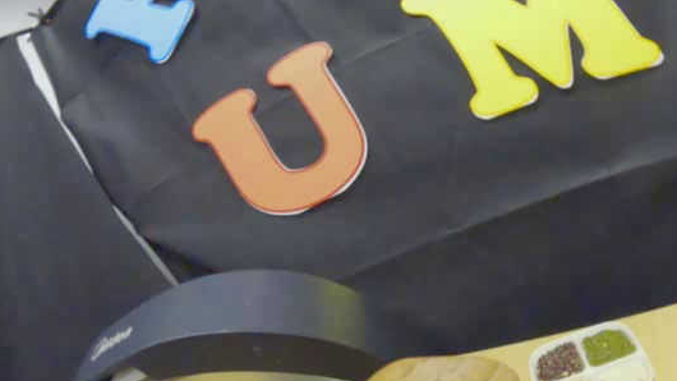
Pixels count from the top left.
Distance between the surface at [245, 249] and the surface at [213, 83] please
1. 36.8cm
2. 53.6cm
1.

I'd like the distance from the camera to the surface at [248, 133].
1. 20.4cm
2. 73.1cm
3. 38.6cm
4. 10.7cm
2.

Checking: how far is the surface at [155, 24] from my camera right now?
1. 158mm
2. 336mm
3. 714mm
3.

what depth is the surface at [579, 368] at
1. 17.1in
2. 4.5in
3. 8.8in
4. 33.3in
1.

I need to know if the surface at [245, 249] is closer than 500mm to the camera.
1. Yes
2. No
2.

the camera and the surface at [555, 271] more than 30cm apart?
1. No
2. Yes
2.

